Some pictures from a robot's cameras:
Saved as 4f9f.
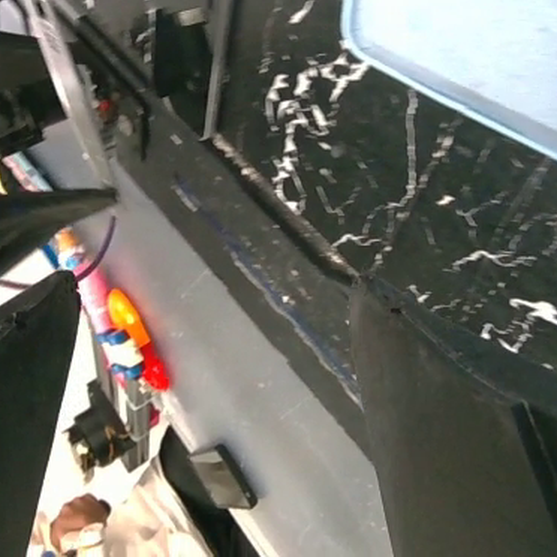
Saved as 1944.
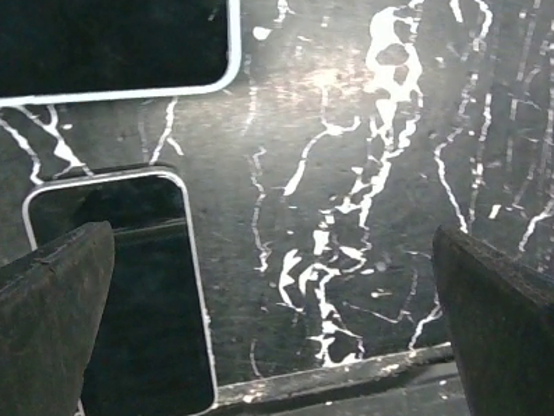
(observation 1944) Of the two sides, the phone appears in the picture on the left.
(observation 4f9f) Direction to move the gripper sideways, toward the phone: right.
